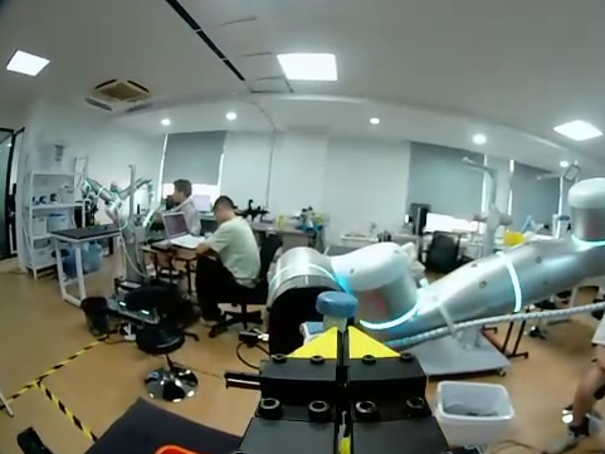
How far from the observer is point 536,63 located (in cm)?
128.9

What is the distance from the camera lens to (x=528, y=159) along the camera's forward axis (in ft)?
12.534

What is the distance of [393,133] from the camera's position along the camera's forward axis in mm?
4416

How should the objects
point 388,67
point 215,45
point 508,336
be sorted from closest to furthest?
point 508,336, point 215,45, point 388,67

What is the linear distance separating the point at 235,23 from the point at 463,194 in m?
4.897

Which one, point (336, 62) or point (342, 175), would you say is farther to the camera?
point (342, 175)

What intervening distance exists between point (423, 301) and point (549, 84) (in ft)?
9.466

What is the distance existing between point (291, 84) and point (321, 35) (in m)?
1.220

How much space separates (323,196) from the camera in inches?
194.95

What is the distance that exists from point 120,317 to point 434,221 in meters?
4.800

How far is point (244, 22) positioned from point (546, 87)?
2.932 metres

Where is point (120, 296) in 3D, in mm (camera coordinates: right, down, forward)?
(-1760, 631, 2044)

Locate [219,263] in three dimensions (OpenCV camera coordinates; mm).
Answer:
(-673, 288, 2067)

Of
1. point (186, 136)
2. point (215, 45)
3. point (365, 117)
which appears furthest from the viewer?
point (186, 136)

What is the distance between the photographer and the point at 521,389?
116.7 cm

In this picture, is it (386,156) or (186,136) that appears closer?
(386,156)

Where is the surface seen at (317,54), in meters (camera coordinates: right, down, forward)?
(0.088, -1.656, 2.183)

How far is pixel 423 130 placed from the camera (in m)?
3.861

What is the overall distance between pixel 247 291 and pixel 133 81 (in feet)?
10.034

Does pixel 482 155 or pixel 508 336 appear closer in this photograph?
pixel 508 336

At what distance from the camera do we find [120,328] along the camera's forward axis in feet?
6.044

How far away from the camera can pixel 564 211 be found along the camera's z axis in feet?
12.376

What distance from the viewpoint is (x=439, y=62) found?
193.4 cm
